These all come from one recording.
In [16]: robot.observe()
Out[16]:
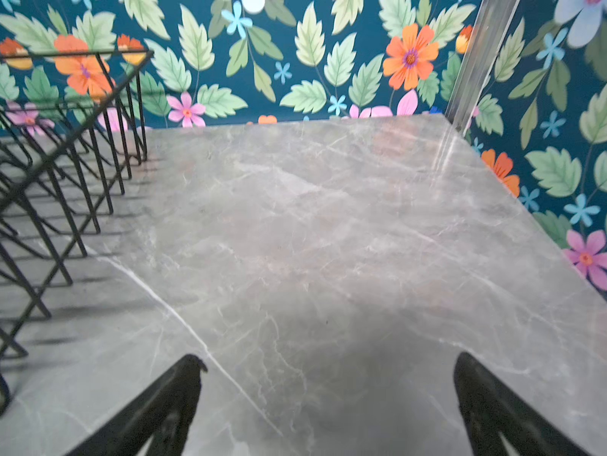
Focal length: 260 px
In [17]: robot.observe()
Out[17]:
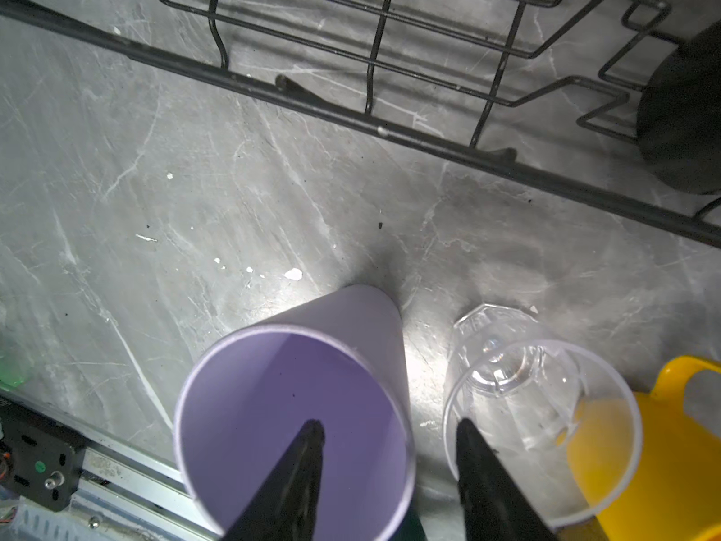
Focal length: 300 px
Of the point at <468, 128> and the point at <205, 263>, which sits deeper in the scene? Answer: The point at <205, 263>
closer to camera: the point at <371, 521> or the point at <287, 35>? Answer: The point at <371, 521>
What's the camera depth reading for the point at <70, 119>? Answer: 25.6 cm
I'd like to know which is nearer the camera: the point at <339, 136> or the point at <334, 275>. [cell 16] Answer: The point at <334, 275>
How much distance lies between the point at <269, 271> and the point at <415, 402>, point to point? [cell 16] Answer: 14.5 cm
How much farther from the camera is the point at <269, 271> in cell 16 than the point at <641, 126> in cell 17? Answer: 8.6 cm
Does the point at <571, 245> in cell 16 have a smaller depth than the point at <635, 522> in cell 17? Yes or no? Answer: No
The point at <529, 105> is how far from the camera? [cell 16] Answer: 31.1 cm
